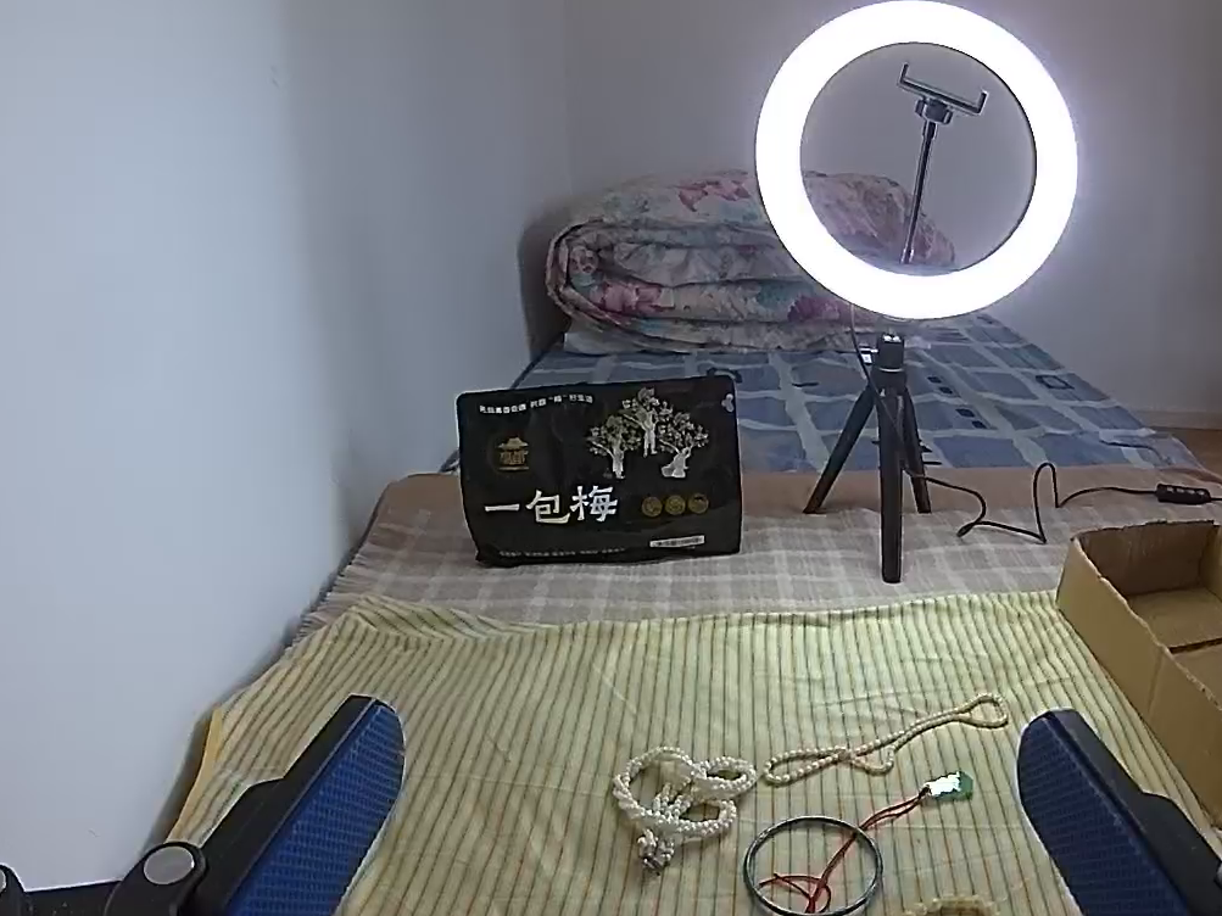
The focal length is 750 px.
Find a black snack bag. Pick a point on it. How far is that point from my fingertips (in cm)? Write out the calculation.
Where the fingertips would meet: pixel (700, 691), depth ≈ 13.1 cm
Black snack bag: pixel (600, 473), depth ≈ 61.9 cm
Forward = object depth − fingertip depth = 61.9 − 13.1 = 48.8 cm
Right of the fingertips ≈ -8.4 cm
Down from the fingertips ≈ -5.4 cm
Straight-line distance = √(forward² + right² + down²) = √(48.8² + (-8.4)² + (-5.4)²) = 49.8 cm
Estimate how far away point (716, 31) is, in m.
1.509
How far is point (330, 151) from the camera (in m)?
0.571
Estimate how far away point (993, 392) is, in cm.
115.1
